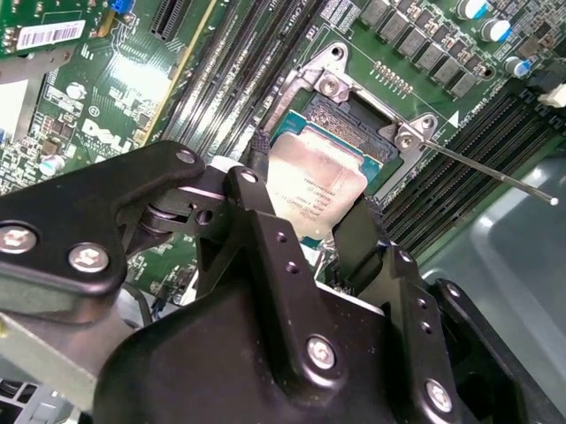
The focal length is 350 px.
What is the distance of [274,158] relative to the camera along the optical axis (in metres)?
0.140

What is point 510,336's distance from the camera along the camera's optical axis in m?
0.151

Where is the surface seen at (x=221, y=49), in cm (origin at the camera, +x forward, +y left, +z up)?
(15.3, 2.6, 7.0)

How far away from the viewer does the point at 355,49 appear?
0.154m

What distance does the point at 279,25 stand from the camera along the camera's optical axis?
0.484 ft

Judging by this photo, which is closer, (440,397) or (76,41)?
(440,397)

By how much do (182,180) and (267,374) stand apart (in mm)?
59

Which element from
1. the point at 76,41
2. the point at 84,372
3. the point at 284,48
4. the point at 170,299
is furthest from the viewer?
the point at 170,299

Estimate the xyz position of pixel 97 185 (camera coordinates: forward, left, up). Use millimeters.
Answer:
(77, 41, 5)

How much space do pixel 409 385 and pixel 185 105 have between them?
0.481 ft

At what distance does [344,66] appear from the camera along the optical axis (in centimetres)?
15.6

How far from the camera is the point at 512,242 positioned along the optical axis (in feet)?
0.572

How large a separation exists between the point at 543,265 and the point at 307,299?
0.139 metres

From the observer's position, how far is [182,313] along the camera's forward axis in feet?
0.214

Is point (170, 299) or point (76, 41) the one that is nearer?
point (76, 41)

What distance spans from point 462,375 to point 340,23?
0.138 m

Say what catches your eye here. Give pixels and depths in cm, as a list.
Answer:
- socket [354,132]: 17.1 cm

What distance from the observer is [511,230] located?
0.178 meters
